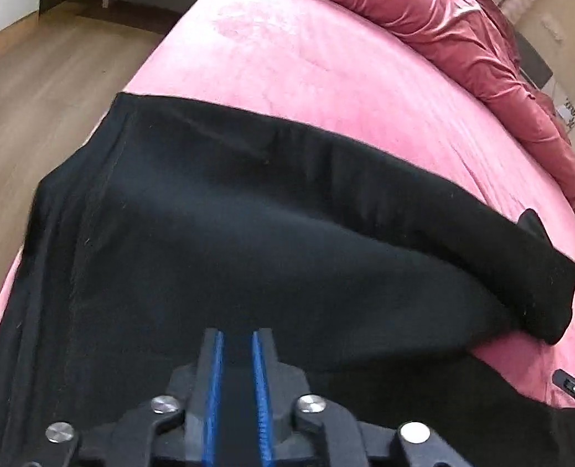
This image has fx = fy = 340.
<question>Estimate how far from the lens the wooden floor at x=34, y=93 is. [centimetres]</question>
<answer>77.7 centimeters</answer>
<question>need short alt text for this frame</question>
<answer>Gripper over black cloth on pink bedding</answer>
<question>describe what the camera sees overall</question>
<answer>A black piece of fabric, possibly a garment, is spread over a pink sheeted surface that looks like a bed. Crumpled reddish-pink fabric lies along the upper right, and a wood-look floor shows at the upper left. Dark gripper parts with blue strips and metal screws are at the bottom edge.</answer>
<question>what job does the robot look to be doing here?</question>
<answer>It seems to be handling or folding a piece of black cloth.</answer>
<question>Note to self: check how much farther the spot at pixel x=129, y=11 is from the camera than the pink sheet at x=299, y=43. [centimetres]</question>
<answer>76.6 centimeters</answer>
<question>How far is the pink sheet at x=299, y=43 away from the crumpled red duvet at x=437, y=9 (centimetres)?</question>
<answer>73.1 centimeters</answer>
